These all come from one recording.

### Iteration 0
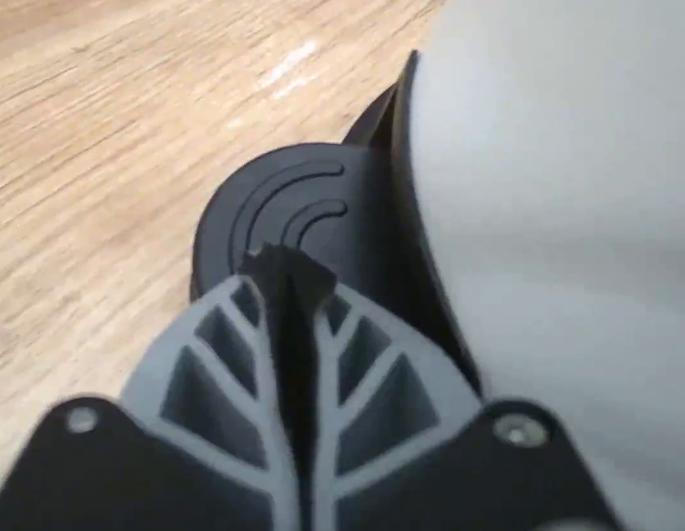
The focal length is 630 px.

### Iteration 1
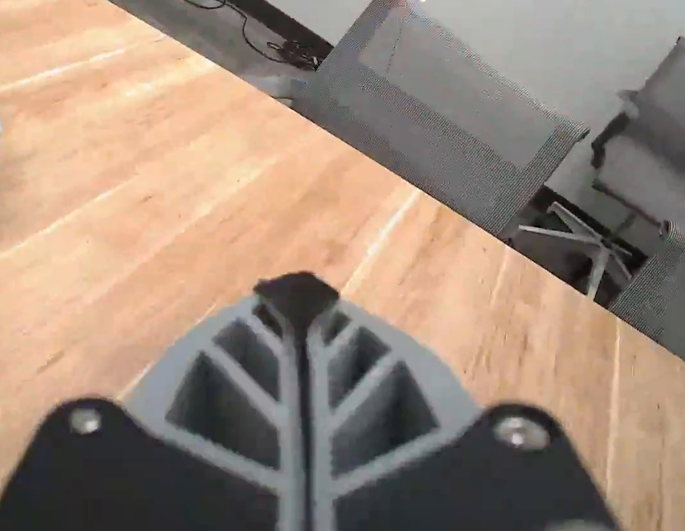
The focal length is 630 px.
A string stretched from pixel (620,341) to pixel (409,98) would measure 20 inches.
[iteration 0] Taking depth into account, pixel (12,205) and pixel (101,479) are 3 inches apart.
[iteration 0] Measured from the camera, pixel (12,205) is 5 inches away.
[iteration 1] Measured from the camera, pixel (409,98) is 43 inches away.
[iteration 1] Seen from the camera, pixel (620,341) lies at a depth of 36 inches.
